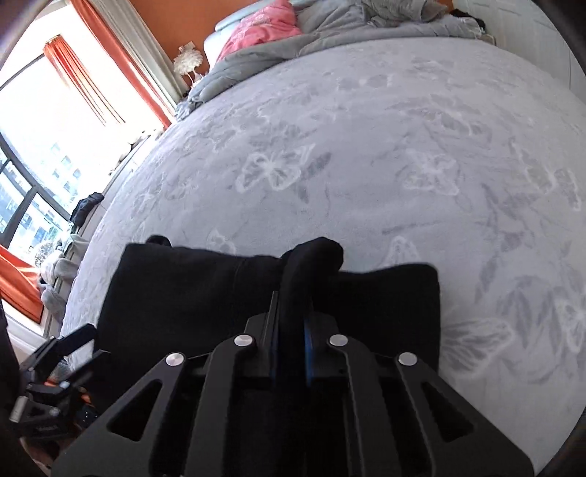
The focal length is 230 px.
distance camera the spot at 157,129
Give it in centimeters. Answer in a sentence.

The camera is separated from the spot at 157,129 by 157.5 cm.

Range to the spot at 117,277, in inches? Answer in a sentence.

The estimated depth of the spot at 117,277 from the camera is 7.6 in.

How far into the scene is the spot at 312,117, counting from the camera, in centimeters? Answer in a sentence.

From the lens, the spot at 312,117 is about 33.4 cm away.

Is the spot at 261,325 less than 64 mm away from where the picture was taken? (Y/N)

N.

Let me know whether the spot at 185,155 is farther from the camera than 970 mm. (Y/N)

N.

